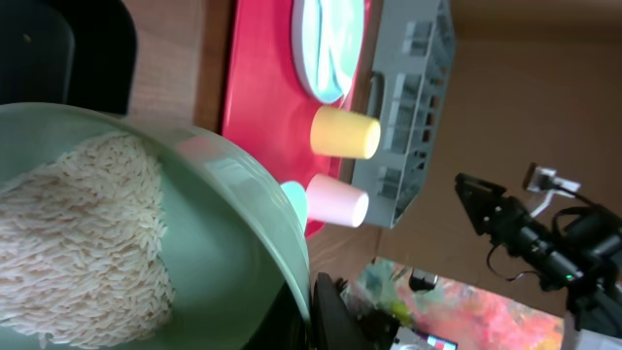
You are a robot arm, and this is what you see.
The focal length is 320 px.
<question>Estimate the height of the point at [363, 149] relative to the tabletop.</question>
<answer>roughly 0.080 m</answer>
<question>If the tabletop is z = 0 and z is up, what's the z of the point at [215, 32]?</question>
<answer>roughly 0.000 m</answer>
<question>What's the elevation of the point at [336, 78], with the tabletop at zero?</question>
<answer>roughly 0.016 m</answer>
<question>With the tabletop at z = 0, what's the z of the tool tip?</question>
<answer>roughly 0.173 m</answer>
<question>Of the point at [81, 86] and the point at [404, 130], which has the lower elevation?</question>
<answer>the point at [81, 86]</answer>
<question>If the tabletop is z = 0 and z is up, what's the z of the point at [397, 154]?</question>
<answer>roughly 0.081 m</answer>
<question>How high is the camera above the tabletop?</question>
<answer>roughly 0.206 m</answer>
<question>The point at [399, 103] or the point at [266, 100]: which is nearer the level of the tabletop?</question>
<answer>the point at [266, 100]</answer>
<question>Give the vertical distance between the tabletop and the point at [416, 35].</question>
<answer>roughly 0.072 m</answer>
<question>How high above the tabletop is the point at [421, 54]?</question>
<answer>roughly 0.088 m</answer>
